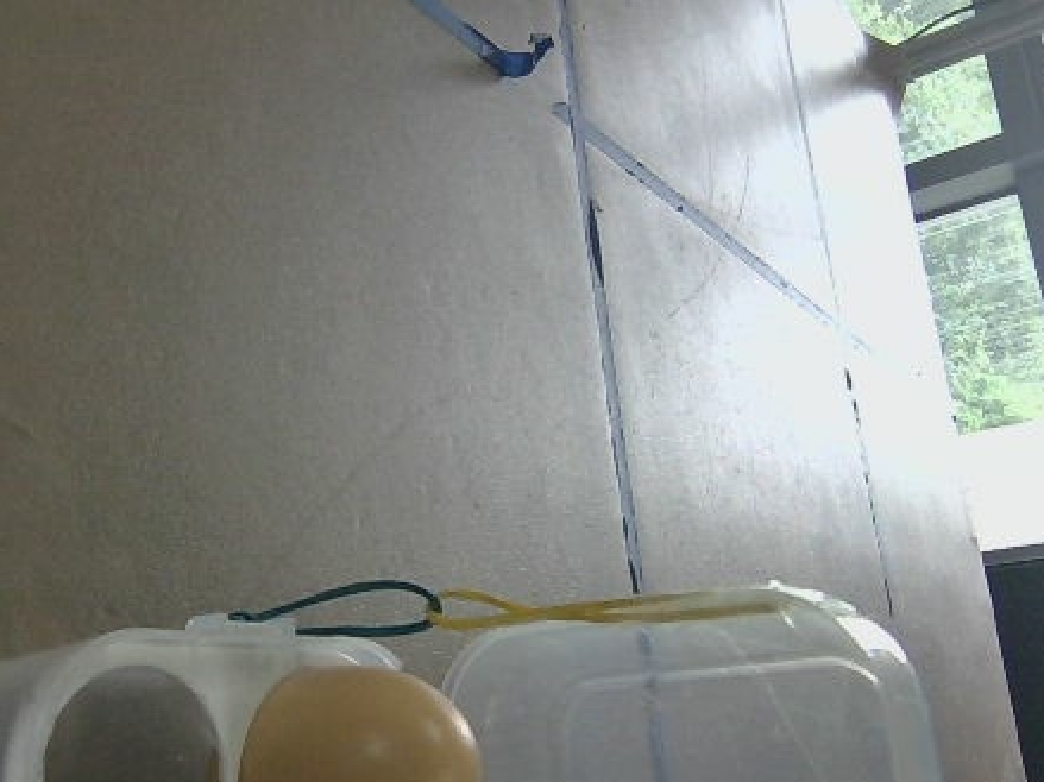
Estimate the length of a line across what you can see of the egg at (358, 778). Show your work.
True size ≈ 4.5 cm
Edge pixels: (241, 778), (479, 778)
Size in the image = 479 - 241 = 238 px
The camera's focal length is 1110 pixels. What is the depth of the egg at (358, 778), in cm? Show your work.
Depth = focal length * true size / size in the image = 1110 * 4.5 / 238 = 21.0 cm
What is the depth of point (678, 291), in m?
0.545
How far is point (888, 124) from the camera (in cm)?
115.7
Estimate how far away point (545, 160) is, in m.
0.448
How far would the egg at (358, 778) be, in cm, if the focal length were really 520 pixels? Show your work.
Depth = focal length * true size / size in the image = 520 * 4.5 / 238 = 9.8 cm
